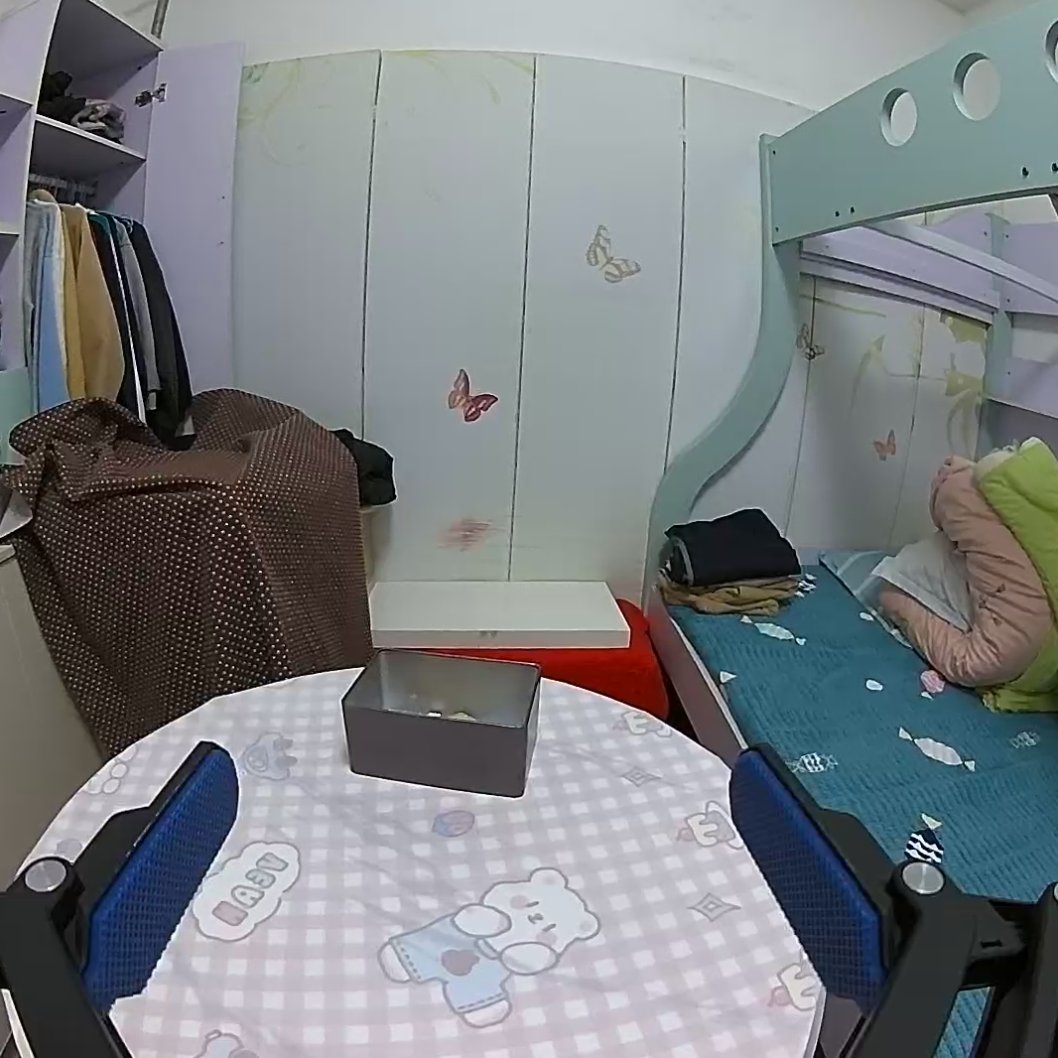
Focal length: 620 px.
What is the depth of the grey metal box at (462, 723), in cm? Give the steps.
Actual span ≈ 14.6 cm
Opposite edges: (342, 708), (535, 732)
Apparent span = √((535 − 342)² + (732 − 708)²) = 194 px
Depth = focal length × actual span / apparent span = 620 × 14.6 / 194 = 46.7 cm
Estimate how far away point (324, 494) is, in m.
1.083
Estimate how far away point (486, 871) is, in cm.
38.1
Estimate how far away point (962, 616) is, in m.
1.056
